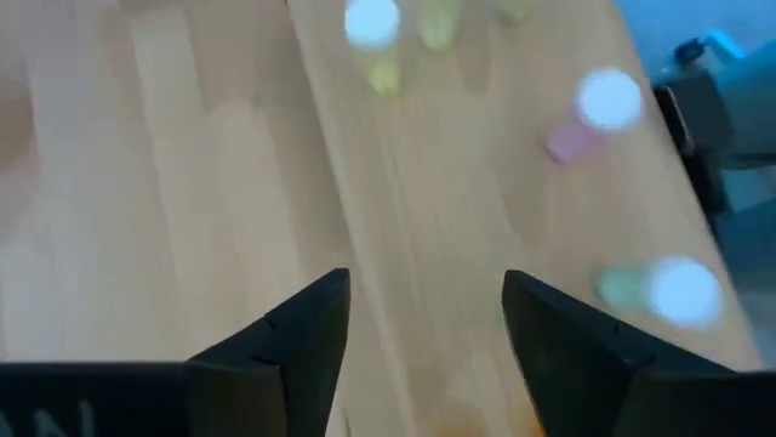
[request] Sorting the pink bottle located at [608, 103] and the pale yellow-green bottle located at [432, 37] by pixel x in ascending order, which comes first, the pink bottle located at [608, 103] or the pale yellow-green bottle located at [432, 37]?
[reply] The pale yellow-green bottle.
[request] Which side of the pink bottle located at [608, 103] would I tap, left or right as seen in the image, to move it farther from the pale yellow-green bottle located at [432, 37]?
[reply] Left.
[request] If the photo were read like a map with north at the top, which of the pink bottle located at [608, 103] or the pale yellow-green bottle located at [432, 37] would be further south?
[reply] The pink bottle.
